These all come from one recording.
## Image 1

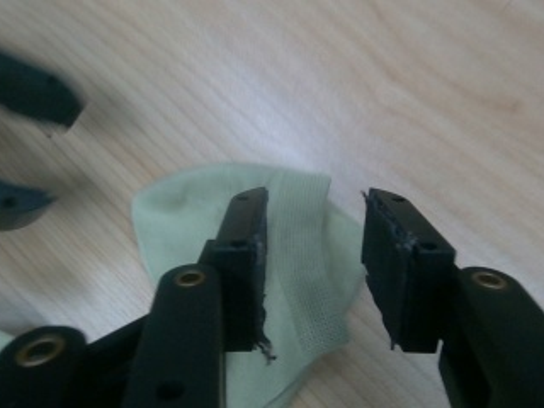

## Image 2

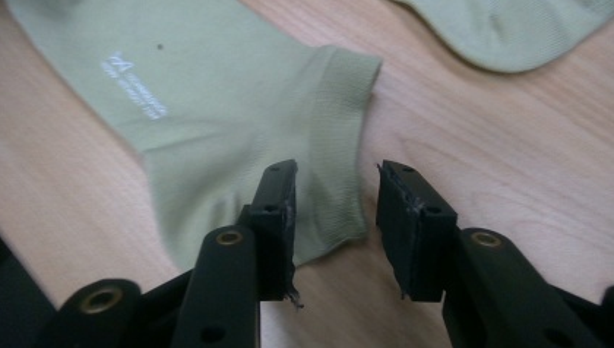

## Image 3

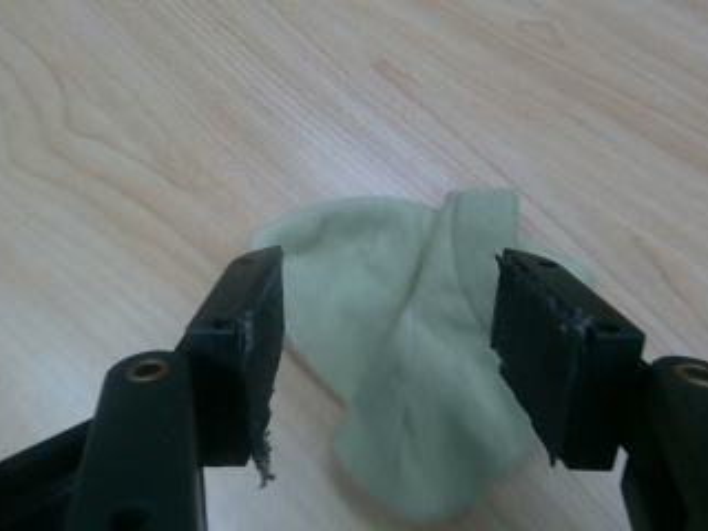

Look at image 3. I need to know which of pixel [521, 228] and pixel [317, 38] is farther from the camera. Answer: pixel [317, 38]
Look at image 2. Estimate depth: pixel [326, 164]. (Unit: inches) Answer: 4.3
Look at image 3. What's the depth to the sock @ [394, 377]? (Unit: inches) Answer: 5.7
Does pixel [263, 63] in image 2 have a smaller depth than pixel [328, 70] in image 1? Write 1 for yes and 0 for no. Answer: 1
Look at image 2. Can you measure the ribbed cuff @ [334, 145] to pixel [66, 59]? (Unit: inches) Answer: 4.9
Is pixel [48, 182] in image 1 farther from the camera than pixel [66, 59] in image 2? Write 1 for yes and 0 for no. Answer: 1
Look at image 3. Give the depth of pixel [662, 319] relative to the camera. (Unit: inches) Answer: 6.1
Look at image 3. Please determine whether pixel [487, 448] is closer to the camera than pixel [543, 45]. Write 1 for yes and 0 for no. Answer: 1
